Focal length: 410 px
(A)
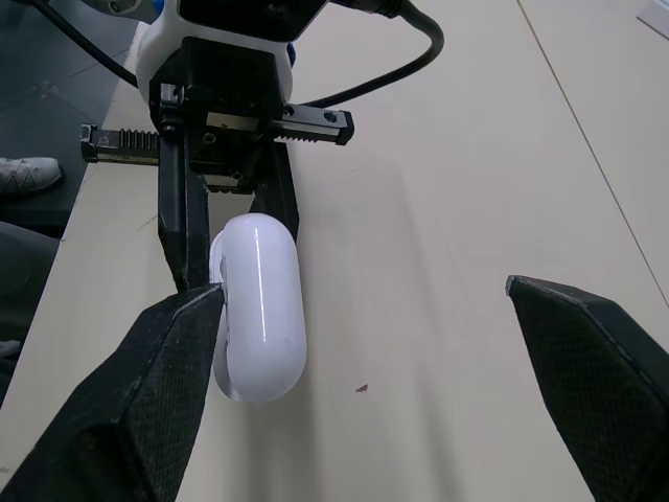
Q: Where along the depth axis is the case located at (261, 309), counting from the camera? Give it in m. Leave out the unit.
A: 0.105
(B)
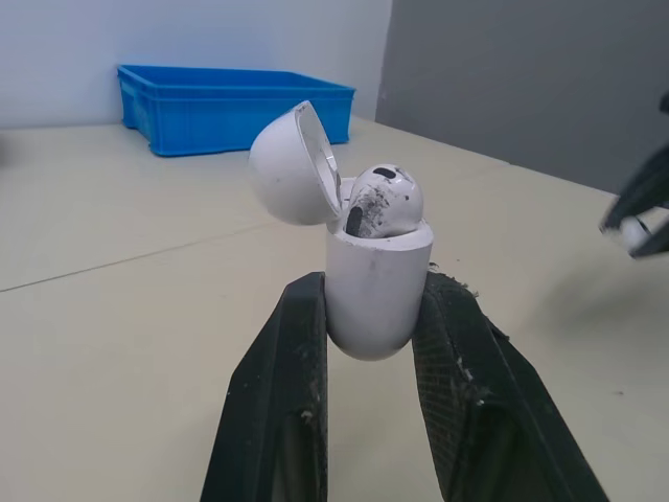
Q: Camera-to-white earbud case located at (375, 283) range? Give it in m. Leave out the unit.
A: 0.073
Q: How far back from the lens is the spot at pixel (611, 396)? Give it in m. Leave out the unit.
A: 0.210
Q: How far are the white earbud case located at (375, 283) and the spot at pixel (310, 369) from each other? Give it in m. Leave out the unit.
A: 0.019
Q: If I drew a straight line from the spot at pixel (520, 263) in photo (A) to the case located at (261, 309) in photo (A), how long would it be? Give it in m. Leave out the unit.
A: 0.229
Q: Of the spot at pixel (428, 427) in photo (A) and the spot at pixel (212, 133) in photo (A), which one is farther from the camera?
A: spot at pixel (428, 427) in photo (A)
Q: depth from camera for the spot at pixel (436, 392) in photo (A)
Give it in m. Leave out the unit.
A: 0.221
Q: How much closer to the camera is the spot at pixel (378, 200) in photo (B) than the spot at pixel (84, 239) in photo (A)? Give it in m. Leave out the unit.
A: 0.148
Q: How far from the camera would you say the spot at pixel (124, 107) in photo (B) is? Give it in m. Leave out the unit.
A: 0.573
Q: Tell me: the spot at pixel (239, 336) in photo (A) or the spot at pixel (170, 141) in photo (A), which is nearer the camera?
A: spot at pixel (239, 336) in photo (A)
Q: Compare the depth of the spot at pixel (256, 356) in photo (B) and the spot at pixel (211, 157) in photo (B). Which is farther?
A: spot at pixel (211, 157) in photo (B)
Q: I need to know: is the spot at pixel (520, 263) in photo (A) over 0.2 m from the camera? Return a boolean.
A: true
